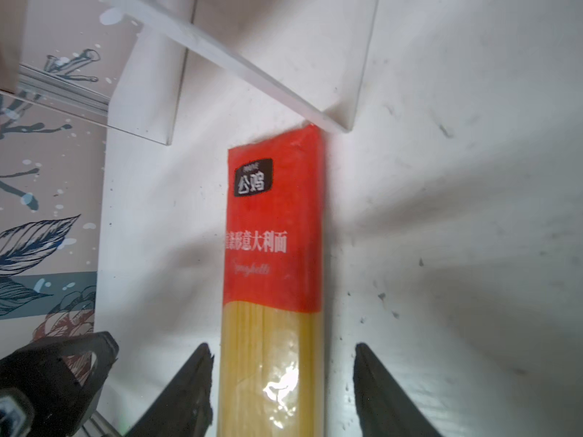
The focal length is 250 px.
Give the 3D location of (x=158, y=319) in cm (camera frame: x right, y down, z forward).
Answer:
(-17.3, 12.2, 31.3)

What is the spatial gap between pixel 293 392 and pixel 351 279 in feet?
0.218

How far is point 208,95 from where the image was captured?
277 mm

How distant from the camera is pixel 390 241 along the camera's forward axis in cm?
12.9

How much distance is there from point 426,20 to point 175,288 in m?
0.315

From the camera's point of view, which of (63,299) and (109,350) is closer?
(109,350)

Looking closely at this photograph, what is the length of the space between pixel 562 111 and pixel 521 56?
0.027 metres

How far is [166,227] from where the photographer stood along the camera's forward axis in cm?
32.2

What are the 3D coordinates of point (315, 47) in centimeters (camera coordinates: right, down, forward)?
(1.6, -11.4, 17.5)

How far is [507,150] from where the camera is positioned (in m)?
0.101

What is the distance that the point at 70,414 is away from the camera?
0.524 ft

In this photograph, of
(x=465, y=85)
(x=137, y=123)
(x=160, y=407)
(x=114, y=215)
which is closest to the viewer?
(x=160, y=407)

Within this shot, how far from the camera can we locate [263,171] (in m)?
0.158

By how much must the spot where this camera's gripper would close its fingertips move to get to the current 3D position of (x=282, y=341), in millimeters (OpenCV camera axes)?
(-1, 17, 48)

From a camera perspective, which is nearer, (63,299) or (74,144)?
(63,299)

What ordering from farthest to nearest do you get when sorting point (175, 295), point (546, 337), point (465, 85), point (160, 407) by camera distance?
point (175, 295), point (465, 85), point (546, 337), point (160, 407)

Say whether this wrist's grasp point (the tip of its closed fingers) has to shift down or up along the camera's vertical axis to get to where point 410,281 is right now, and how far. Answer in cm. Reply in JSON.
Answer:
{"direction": "up", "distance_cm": 2.1}

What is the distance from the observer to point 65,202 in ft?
2.004

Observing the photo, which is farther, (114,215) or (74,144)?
(74,144)

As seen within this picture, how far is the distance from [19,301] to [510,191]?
0.818 metres

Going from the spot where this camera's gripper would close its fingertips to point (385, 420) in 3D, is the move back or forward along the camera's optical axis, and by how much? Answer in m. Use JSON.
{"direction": "back", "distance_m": 0.026}

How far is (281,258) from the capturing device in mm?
146

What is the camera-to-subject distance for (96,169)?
67.7 centimetres

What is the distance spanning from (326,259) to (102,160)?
2.655 feet

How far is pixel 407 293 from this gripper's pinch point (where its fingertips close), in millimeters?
68

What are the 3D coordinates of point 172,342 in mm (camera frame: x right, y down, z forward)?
(-139, 134, 281)

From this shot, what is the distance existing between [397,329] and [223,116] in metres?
0.232
